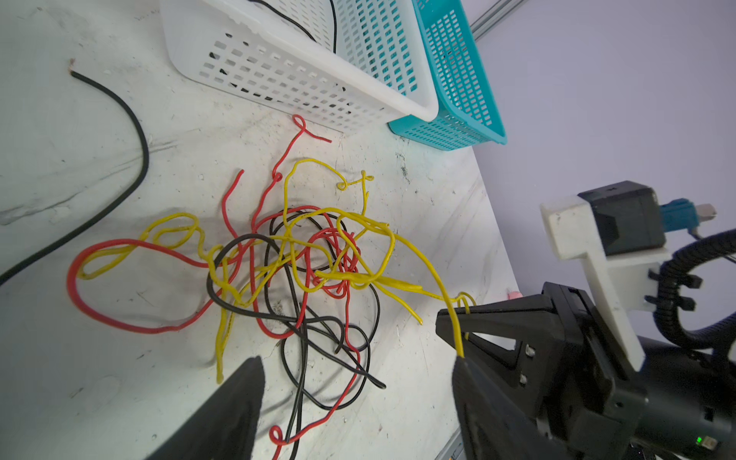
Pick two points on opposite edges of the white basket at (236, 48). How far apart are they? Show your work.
Real span: about 24.4 cm
Edge pixels: (174, 66), (427, 66)
Span in the image = 427 - 174 = 253 px
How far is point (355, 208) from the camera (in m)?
0.307
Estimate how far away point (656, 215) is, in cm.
12.7
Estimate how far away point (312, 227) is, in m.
0.256
